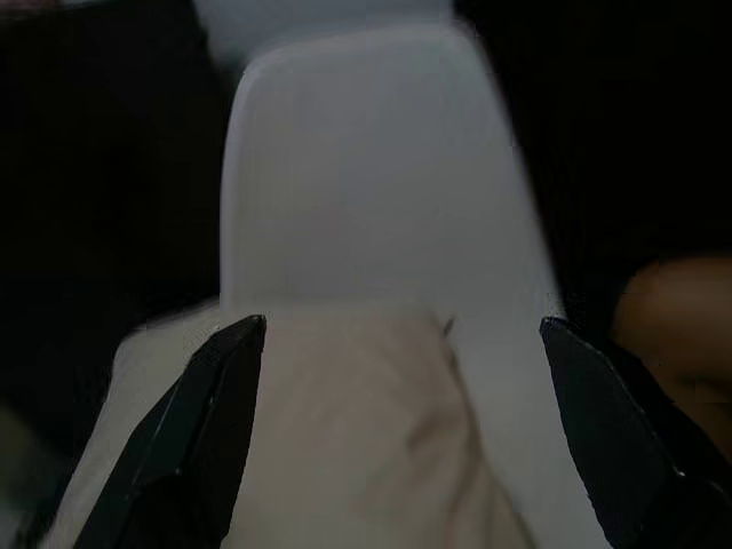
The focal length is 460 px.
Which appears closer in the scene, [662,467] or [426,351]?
[662,467]

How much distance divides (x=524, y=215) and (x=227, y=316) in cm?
33.4

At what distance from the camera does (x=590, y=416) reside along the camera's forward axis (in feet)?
0.29

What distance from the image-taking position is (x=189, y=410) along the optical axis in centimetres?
7.5

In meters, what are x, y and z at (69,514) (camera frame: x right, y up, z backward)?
(-0.220, -0.182, -0.344)

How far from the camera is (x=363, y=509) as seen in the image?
32.5 centimetres

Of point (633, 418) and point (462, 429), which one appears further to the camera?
point (462, 429)

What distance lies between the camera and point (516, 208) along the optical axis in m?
0.49

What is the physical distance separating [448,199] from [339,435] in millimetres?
278

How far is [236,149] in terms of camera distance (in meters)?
0.50

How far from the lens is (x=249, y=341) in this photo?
3.96 inches

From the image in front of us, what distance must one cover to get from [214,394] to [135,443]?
14mm

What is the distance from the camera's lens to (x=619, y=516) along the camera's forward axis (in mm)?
78

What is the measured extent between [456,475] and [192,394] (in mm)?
334

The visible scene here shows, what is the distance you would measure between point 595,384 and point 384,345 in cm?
39.0

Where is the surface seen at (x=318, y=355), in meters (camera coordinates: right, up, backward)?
(-0.045, -0.082, -0.442)

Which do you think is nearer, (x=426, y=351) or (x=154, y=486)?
(x=154, y=486)

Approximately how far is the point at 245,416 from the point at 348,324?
39.8 centimetres

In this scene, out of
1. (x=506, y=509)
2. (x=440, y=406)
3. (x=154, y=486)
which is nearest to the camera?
(x=154, y=486)

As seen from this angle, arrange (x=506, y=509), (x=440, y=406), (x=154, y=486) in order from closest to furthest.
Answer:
1. (x=154, y=486)
2. (x=506, y=509)
3. (x=440, y=406)

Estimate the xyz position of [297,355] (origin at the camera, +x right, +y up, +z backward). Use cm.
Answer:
(-6.4, -8.1, -43.9)

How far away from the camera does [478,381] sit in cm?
54.8

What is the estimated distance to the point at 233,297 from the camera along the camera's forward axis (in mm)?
548
